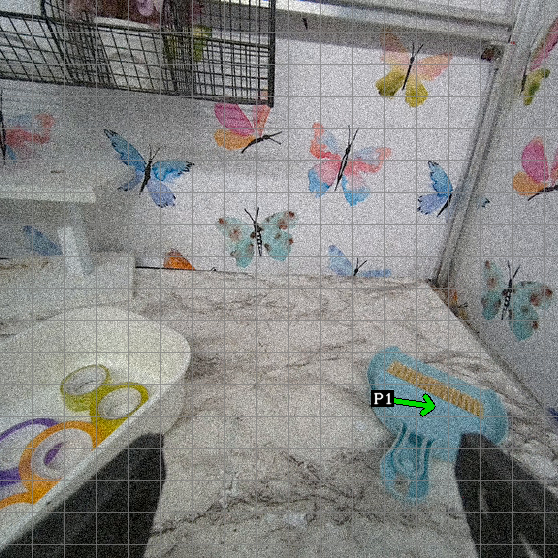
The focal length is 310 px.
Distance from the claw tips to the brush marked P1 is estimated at 27.7 centimeters.
